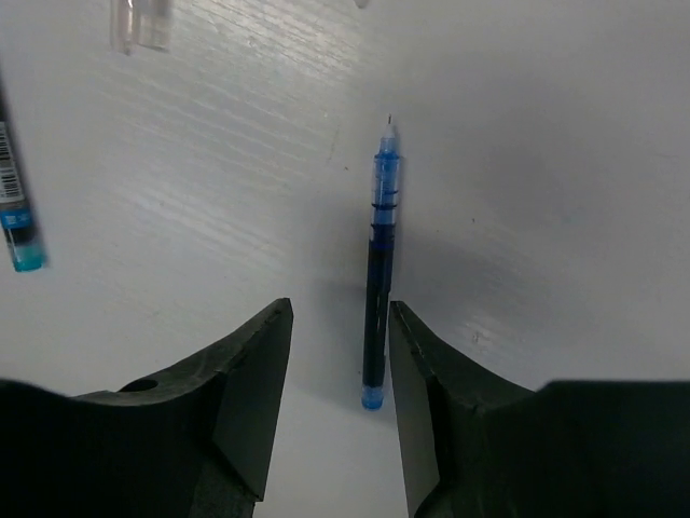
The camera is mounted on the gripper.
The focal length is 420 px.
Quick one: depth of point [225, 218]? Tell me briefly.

Approximately 16.6 cm.

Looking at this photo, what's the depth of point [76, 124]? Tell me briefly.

Estimated at 15.7 cm.

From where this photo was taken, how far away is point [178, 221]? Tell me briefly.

The camera is 16.8 cm from point [178, 221].

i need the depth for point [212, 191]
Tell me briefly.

I'd estimate 16.2 cm.

